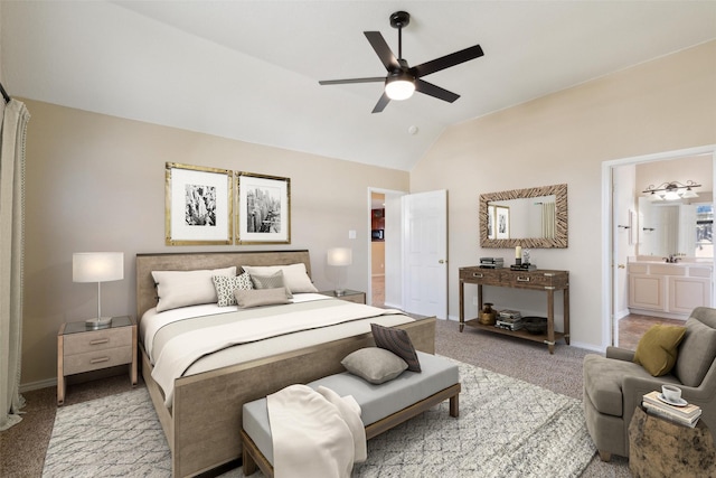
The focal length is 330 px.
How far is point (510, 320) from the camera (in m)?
4.215
